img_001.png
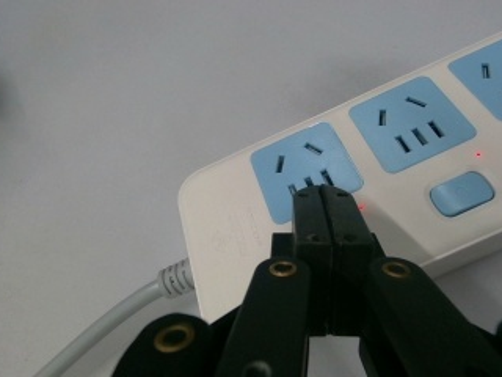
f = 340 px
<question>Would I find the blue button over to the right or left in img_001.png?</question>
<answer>right</answer>
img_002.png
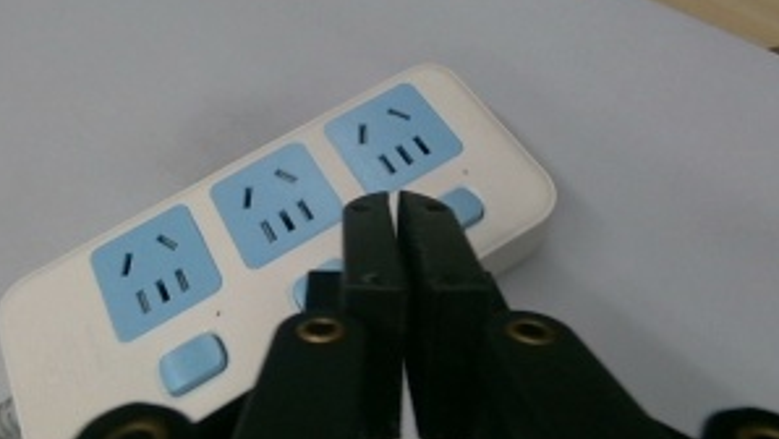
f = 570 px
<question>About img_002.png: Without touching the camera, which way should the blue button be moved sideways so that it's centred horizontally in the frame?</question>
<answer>right</answer>
